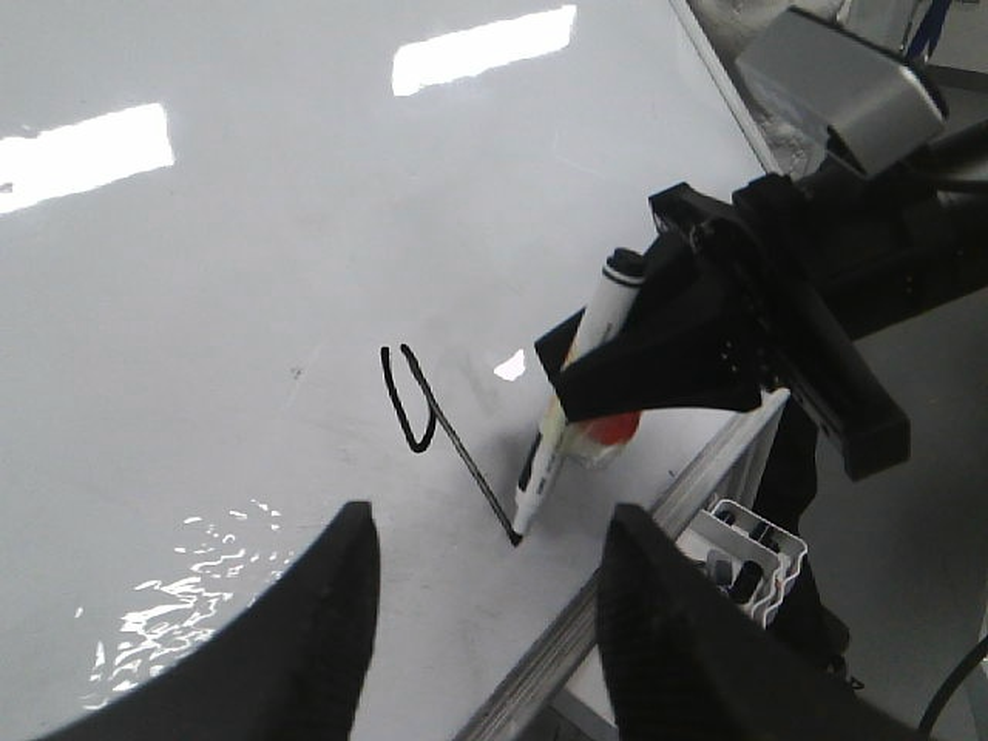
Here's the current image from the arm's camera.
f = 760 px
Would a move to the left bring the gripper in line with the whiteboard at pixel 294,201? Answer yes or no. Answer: yes
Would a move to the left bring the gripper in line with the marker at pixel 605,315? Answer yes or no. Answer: no
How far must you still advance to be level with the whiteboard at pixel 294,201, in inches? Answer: 8.4
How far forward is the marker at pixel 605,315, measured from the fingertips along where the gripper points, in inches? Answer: 6.7
